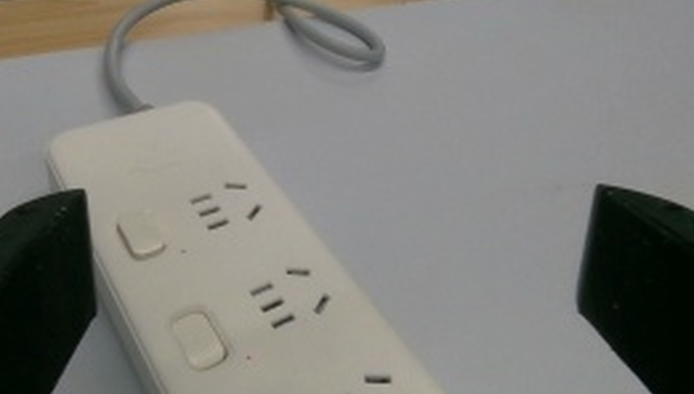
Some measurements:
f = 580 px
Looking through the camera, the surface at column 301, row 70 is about 32 cm away.
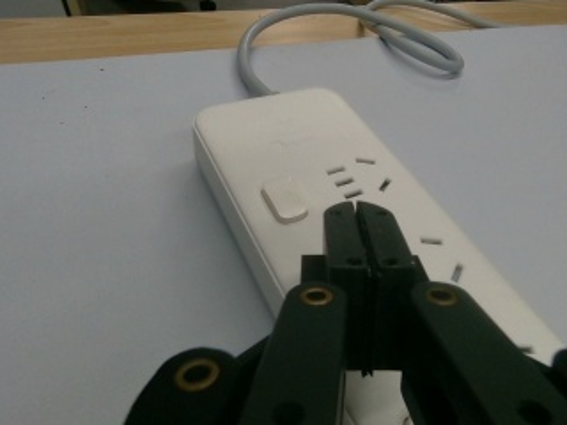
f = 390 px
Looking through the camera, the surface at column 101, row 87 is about 21 cm away.
